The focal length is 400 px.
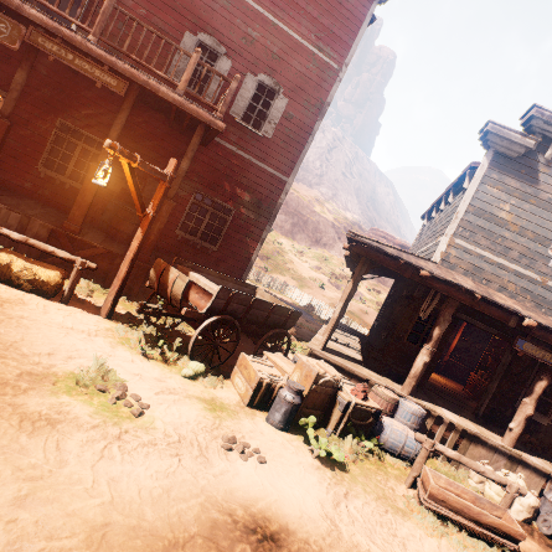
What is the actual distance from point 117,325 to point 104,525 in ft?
16.5

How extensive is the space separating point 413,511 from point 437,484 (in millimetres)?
803

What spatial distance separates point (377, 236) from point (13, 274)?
189ft

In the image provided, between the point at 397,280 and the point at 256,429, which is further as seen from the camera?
the point at 397,280

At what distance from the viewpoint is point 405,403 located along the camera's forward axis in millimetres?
8218

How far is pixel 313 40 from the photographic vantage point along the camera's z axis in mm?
12920

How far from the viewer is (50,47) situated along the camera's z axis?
8.42 metres

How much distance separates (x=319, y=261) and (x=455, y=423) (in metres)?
36.6

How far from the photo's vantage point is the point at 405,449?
7400mm

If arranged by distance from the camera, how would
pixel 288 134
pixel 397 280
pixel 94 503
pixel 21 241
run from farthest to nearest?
pixel 397 280, pixel 288 134, pixel 21 241, pixel 94 503

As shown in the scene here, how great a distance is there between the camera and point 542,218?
33.2 feet

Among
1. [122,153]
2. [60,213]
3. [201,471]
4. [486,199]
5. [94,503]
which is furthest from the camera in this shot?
[60,213]

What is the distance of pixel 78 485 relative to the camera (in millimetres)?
3563

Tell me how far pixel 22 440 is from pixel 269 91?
475 inches

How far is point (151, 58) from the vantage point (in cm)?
1180

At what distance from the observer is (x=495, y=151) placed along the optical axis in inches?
409

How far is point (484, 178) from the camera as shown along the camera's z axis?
10431mm

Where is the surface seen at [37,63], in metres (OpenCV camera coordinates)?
(-6.26, -5.60, 11.12)

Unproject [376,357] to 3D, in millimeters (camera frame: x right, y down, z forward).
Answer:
(2593, 2103, 9936)

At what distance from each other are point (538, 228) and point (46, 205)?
44.3 ft

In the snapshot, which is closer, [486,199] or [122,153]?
[122,153]

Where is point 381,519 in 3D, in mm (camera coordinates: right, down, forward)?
(1444, 3309, 5200)

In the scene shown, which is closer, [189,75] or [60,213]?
[189,75]
